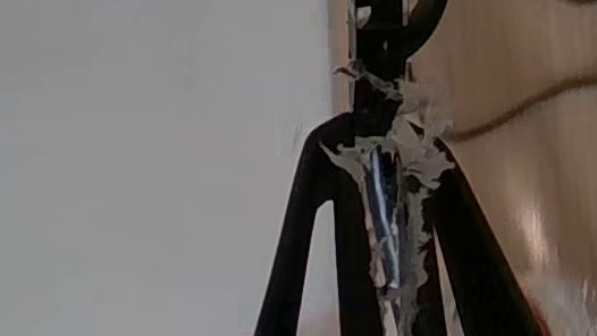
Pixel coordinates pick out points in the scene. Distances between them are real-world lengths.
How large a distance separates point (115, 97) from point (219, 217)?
0.304ft

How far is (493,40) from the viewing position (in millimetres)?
433

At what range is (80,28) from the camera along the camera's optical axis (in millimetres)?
410

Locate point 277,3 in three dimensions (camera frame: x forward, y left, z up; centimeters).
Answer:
(48.4, 1.4, 10.7)

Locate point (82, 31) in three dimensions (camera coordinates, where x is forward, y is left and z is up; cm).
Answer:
(41.1, 12.0, 7.6)

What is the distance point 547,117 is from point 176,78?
0.212 m

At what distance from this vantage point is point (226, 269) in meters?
0.442

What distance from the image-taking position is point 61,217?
394mm

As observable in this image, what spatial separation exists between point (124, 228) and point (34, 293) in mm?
58

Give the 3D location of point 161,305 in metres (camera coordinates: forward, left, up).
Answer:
(0.418, 0.077, -0.078)

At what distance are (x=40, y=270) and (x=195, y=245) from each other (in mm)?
89

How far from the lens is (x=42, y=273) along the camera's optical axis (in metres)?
0.385

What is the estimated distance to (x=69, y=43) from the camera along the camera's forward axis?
1.334ft

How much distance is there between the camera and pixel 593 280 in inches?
14.77

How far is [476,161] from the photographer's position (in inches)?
17.52

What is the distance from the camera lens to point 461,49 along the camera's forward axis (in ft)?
1.494

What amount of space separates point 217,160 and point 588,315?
225 millimetres

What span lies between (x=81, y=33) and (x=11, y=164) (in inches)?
3.24
